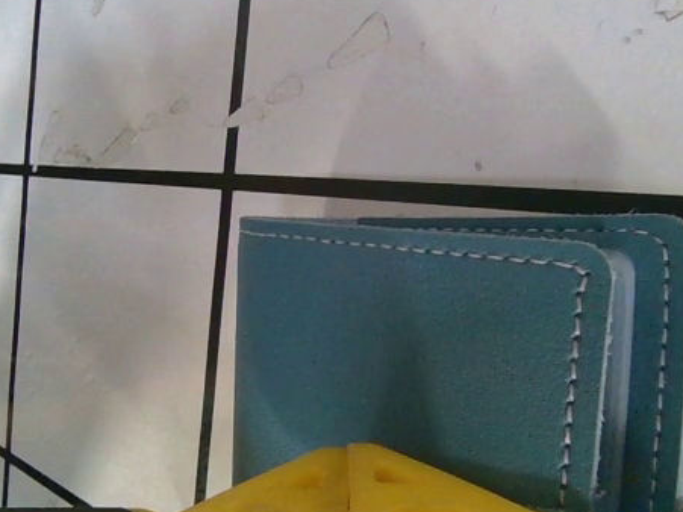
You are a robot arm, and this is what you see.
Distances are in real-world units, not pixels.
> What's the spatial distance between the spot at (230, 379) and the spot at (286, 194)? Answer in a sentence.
A straight line from the spot at (230, 379) to the spot at (286, 194) would be 1.8 in long.
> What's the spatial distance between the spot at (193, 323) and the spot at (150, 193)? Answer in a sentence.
A straight line from the spot at (193, 323) to the spot at (150, 193) would be 1.5 in long.
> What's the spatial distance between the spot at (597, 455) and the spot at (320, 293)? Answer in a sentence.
A straight line from the spot at (597, 455) to the spot at (320, 293) would be 1.9 in long.
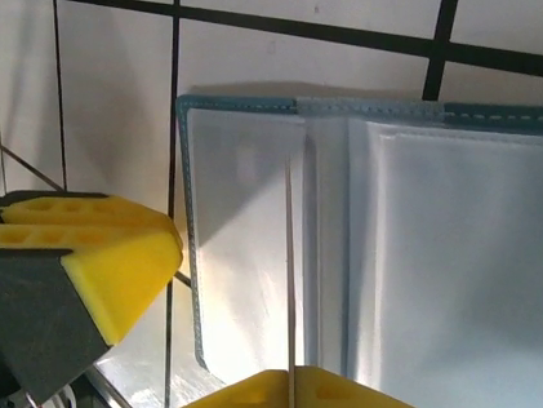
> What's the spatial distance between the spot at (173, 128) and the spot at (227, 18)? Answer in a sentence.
A straight line from the spot at (173, 128) to the spot at (227, 18) would be 1.9 in long.
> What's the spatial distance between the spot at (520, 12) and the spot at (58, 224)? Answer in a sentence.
A straight line from the spot at (520, 12) to the spot at (58, 224) would be 6.1 in long.
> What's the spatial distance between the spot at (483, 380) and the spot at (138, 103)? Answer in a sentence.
A straight line from the spot at (483, 380) to the spot at (138, 103) would be 6.2 in long.
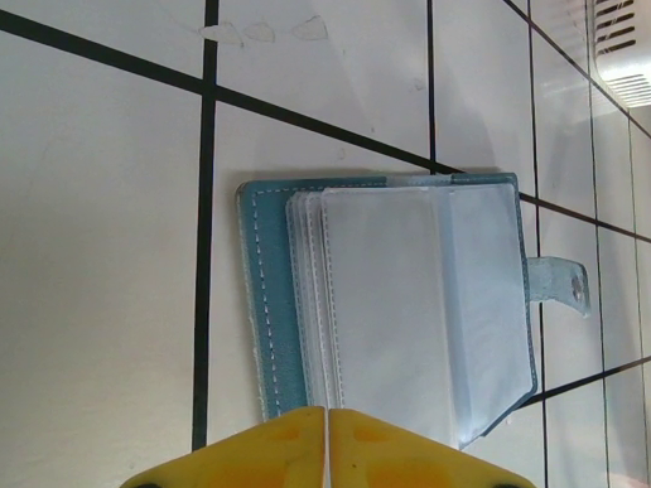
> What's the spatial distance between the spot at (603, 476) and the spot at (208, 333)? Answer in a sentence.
A straight line from the spot at (603, 476) to the spot at (208, 333) would be 12.0 in long.
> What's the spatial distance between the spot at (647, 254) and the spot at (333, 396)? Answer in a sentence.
A straight line from the spot at (647, 254) to the spot at (333, 396) would be 16.2 in long.
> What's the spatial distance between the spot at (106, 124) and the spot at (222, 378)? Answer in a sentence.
A straight line from the spot at (106, 124) to the spot at (222, 378) would be 2.5 in long.
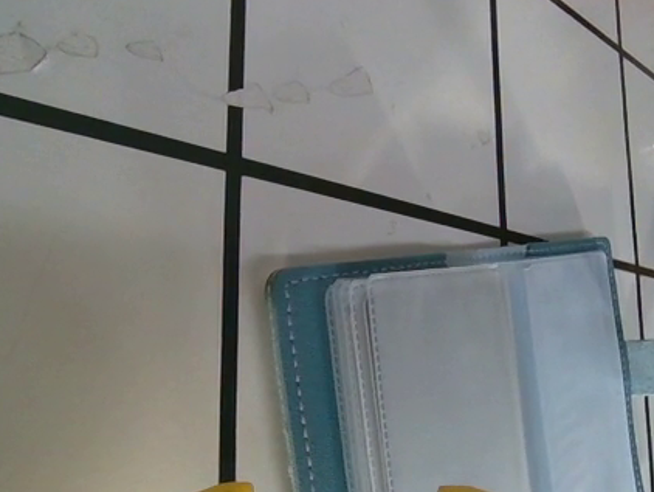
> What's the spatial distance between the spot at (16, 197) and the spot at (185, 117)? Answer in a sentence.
A straight line from the spot at (16, 197) to the spot at (185, 117) would be 1.5 in long.
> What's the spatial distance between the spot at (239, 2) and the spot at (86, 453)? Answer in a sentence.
A straight line from the spot at (239, 2) to the spot at (86, 453) would be 3.9 in long.
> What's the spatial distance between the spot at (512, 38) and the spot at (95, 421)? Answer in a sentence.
A straight line from the spot at (512, 38) to the spot at (95, 421) would be 7.3 in long.
